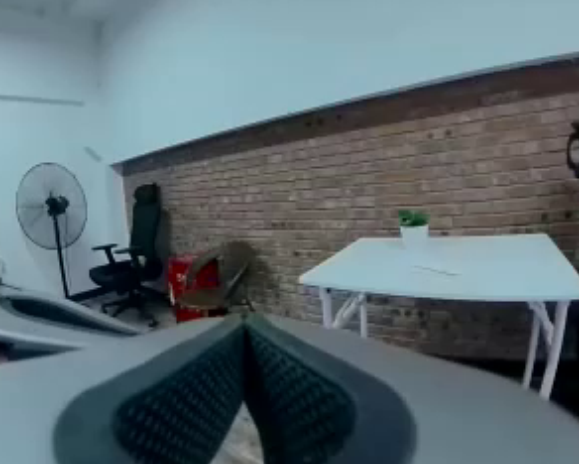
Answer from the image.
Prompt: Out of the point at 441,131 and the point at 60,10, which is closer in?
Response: the point at 441,131

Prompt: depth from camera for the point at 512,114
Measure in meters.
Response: 1.14 metres

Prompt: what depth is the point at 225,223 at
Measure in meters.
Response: 2.21 metres

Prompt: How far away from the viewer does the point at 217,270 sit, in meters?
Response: 2.26 metres

